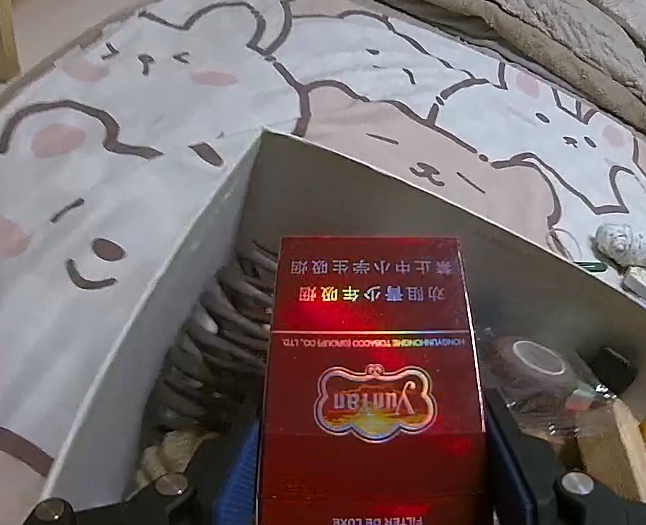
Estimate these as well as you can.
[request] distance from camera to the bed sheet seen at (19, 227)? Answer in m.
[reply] about 0.240 m
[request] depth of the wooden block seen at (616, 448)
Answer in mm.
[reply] about 159 mm
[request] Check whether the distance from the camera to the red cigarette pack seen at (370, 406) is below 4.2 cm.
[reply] nope
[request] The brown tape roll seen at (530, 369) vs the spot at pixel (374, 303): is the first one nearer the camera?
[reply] nope
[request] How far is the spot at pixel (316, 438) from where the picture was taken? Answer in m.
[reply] about 0.097 m
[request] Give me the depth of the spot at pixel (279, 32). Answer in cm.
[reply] about 49.9 cm
